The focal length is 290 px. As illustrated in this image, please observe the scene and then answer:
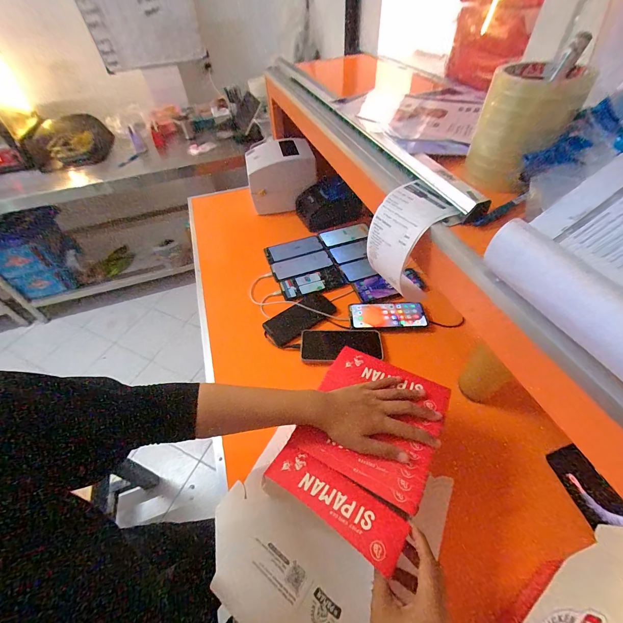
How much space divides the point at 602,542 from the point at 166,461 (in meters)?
1.398

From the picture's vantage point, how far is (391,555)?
31.6cm

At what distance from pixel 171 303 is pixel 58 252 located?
64.3 centimetres

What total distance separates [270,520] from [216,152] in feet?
5.980

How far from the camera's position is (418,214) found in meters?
0.349

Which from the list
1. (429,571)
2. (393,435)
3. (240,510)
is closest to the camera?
(429,571)

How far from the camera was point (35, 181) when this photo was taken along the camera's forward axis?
1412mm

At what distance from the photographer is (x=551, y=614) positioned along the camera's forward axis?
304mm

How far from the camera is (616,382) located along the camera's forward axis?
213 mm

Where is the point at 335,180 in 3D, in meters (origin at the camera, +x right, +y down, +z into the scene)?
(0.071, -0.392, 0.882)

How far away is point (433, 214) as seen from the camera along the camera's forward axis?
34.0cm

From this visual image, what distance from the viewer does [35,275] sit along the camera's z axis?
1646mm

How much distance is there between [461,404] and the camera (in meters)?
0.549

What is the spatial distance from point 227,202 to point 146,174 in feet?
2.179

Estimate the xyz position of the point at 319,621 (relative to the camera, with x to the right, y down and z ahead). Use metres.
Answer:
(0.010, 0.385, 0.365)

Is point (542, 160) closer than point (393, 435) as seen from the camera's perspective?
Yes

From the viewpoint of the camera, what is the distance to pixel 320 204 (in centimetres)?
94.7

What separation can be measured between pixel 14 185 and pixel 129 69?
88.4cm

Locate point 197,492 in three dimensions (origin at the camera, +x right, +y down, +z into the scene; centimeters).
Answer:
(-48.4, 77.0, 125.0)

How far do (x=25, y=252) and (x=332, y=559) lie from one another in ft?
6.755

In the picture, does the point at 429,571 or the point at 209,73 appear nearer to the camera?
the point at 429,571

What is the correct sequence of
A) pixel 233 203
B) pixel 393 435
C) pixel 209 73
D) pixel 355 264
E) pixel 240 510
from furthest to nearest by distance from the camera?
1. pixel 209 73
2. pixel 233 203
3. pixel 355 264
4. pixel 240 510
5. pixel 393 435

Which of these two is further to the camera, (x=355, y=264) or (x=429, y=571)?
(x=355, y=264)
